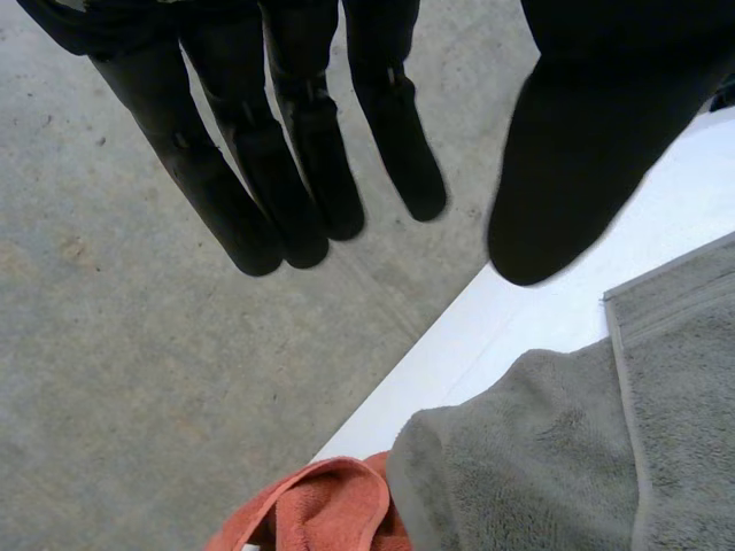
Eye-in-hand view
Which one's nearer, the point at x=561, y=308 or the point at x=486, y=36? point at x=561, y=308
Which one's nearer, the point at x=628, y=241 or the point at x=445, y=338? point at x=628, y=241
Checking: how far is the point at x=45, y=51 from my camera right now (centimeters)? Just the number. 54.3
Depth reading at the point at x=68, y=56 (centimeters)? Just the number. 55.1
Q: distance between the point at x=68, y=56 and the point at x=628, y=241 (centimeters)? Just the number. 69.4
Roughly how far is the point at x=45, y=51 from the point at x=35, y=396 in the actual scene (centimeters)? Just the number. 41.7
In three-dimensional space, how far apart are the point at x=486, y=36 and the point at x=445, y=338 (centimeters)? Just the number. 52.2
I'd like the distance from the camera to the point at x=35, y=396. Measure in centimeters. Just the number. 53.0
